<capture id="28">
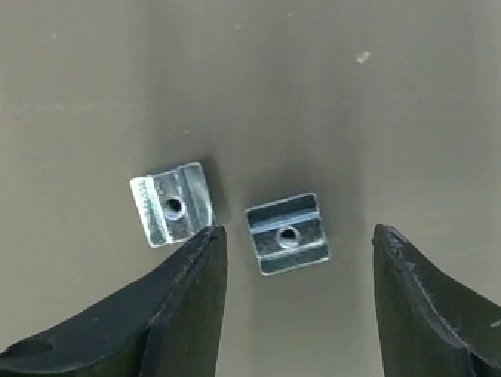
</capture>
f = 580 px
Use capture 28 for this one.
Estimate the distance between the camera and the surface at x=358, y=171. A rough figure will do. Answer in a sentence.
The surface at x=358, y=171 lies at roughly 6 in from the camera.
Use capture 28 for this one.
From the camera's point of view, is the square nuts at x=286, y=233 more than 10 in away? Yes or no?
No.
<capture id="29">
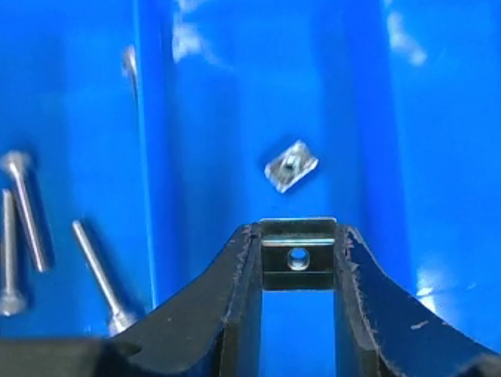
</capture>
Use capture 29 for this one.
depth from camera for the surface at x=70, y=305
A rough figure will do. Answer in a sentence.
The distance between the lens and the surface at x=70, y=305 is 9 in.
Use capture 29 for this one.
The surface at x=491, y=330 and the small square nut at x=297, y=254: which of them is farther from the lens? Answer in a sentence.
From the camera's viewpoint, the farther of the surface at x=491, y=330 and the small square nut at x=297, y=254 is the surface at x=491, y=330.
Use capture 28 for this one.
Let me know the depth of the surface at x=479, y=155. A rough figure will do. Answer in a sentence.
The depth of the surface at x=479, y=155 is 6 in.
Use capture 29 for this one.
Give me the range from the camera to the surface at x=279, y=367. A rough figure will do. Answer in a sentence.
The distance between the lens and the surface at x=279, y=367 is 9 in.
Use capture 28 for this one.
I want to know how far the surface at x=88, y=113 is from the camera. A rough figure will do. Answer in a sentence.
The camera depth at the surface at x=88, y=113 is 6 in.
